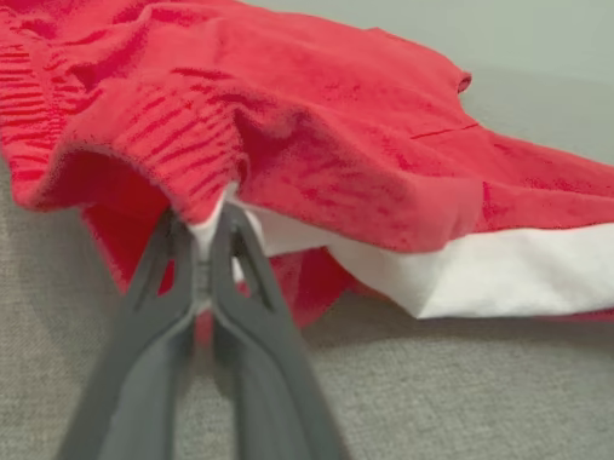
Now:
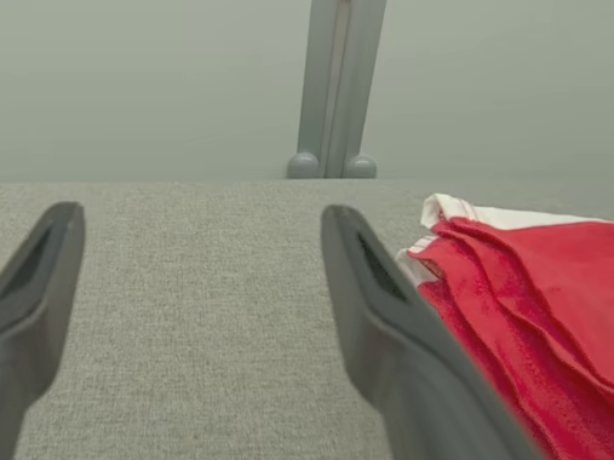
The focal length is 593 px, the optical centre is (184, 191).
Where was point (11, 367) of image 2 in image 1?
on the gripper
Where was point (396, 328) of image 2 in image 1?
on the gripper
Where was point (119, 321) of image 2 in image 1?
out of view
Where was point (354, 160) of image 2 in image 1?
hidden
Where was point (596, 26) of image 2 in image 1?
out of view
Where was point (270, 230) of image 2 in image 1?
out of view
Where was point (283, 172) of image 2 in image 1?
hidden
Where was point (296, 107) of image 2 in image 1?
out of view
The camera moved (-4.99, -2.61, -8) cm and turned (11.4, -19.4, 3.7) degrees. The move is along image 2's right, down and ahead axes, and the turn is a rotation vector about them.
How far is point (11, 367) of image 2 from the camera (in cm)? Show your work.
Match in image 1: it moves with the camera, so can't triangulate
Estimated depth ≈ 7.4 cm
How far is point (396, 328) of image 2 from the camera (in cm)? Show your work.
Match in image 1: it moves with the camera, so can't triangulate
Estimated depth ≈ 7.8 cm
